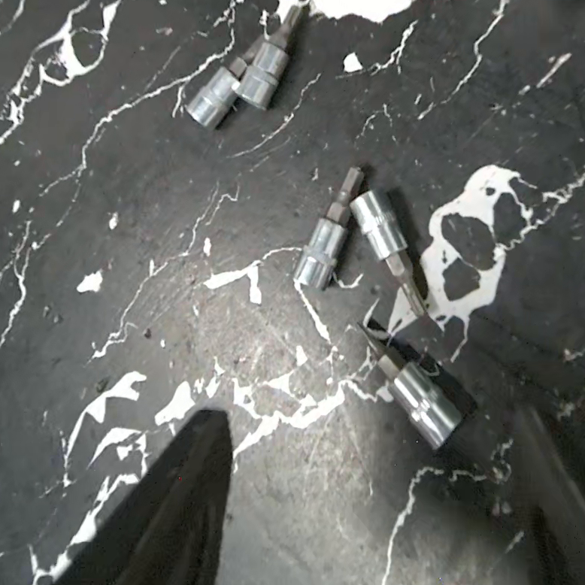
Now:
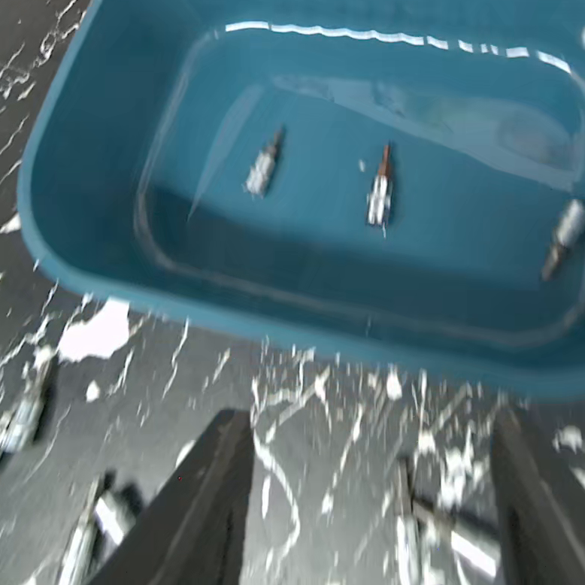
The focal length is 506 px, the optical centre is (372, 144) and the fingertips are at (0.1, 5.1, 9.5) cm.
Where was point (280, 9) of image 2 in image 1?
out of view
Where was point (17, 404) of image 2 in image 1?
[255, 51]
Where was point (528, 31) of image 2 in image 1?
out of view
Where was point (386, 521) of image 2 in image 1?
out of view
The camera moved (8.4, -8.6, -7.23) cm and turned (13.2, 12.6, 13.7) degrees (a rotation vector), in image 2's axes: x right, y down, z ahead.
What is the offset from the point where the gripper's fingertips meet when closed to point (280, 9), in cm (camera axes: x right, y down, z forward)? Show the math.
Same point in image 1: out of view, so can't triangulate
Depth by eye ≈ 27.5 cm
Right of the camera ≈ -5.0 cm
Down from the camera ≈ -6.9 cm
From the fingertips = (right, down, depth) − fingertips = (-5.0, -6.9, 27.5) − (0.1, 5.1, 9.5) = (-5.1, -12.0, 18.0) cm
Between the fingers? no
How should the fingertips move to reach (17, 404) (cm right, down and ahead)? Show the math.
Same point in image 1: (255, 51)
Lens distortion: small, but non-square pixels can throw off triangulation
Depth by eye ≈ 22.6 cm
Right of the camera ≈ -15.9 cm
Down from the camera ≈ 10.9 cm
From the fingertips = (right, down, depth) − fingertips = (-15.9, 10.9, 22.6) − (0.1, 5.1, 9.5) = (-16.0, 5.8, 13.1) cm
Between the fingers? no
